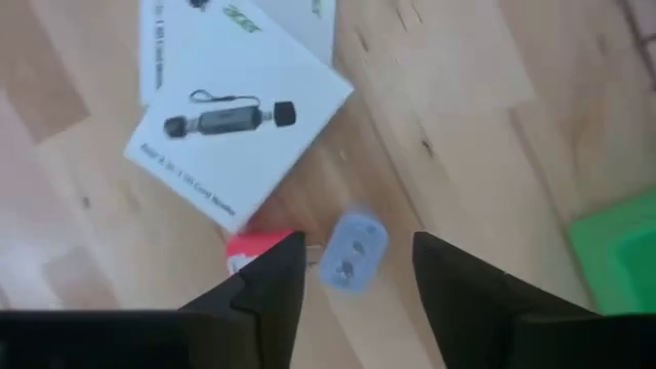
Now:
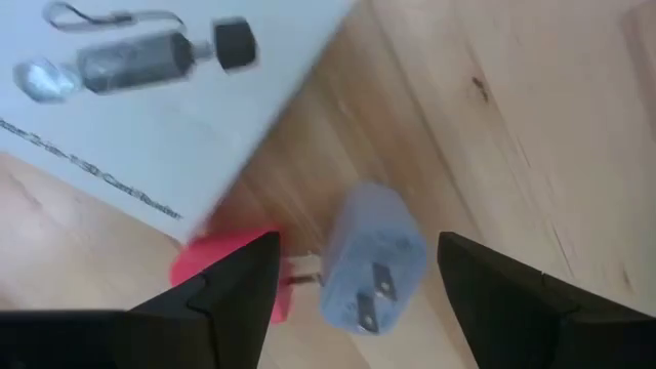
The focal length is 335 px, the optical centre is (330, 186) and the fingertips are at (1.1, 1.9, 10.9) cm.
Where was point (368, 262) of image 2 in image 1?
[350, 241]
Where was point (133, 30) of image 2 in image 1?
[233, 103]
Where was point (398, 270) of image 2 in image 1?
[368, 245]
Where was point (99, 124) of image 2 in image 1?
[202, 153]
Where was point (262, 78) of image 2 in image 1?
[296, 132]
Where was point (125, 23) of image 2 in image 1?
[229, 100]
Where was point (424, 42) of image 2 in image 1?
[393, 119]
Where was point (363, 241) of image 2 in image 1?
[348, 227]
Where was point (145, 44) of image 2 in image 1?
[237, 111]
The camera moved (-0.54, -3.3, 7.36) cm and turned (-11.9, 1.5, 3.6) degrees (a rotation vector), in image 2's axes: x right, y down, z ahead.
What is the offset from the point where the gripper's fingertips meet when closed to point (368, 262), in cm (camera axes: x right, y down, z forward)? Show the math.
In image 1: (350, 241)
Lens distortion: small
With the camera's turn undone = (350, 241) rotated by (11.9, -1.5, -3.6) degrees = (342, 170)
Parallax in y = 170 - 262 = -92 px
Pixels from centre = 170 - 186 = -16 px
Depth = (focal length × move down - pixels from centre × move ahead) / parallax = (335 × (-3.3) - (-16) × 7.36) / (-92) = (-1105.5 - (-117.76)) / (-92) = -987.74 / (-92) = 10.7 cm
Right of the camera = (x - centre x) × depth / focal length = (368 - 330) × 10.7 / 335 = 1.2 cm
Down from the camera = (y - centre y) × depth / focal length = (262 - 186) × 10.7 / 335 = 2.4 cm
Offset = (right, down, depth) - fingertips = (1.2, 2.4, 10.7) - (1.1, 1.9, 10.9) = (0.1, 0.5, -0.2) cm
Would the fingertips close on that exact spot? yes
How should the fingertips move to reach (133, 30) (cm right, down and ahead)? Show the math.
In image 1: (233, 103)
Lens distortion: small
With the camera's turn undone = (233, 103) rotated by (11.9, -1.5, -3.6) degrees = (208, 30)
Parallax in x = 208 - 133 = 75 px
Pixels from centre = 208 - 330 = -122 px
Depth = (focal length × move right - pixels from centre × move ahead) / parallax = (335 × (-0.54) - (-122) × 7.36) / 75 = (-180.9 - (-897.92)) / 75 = 717.02 / 75 = 9.6 cm
Right of the camera = (x - centre x) × depth / focal length = (133 - 330) × 9.6 / 335 = -5.6 cm
Down from the camera = (y - centre y) × depth / focal length = (30 - 186) × 9.6 / 335 = -4.5 cm
Offset = (right, down, depth) - fingertips = (-5.6, -4.5, 9.6) - (1.1, 1.9, 10.9) = (-6.7, -6.4, -1.3) cm
Would the fingertips close on that exact spot? no
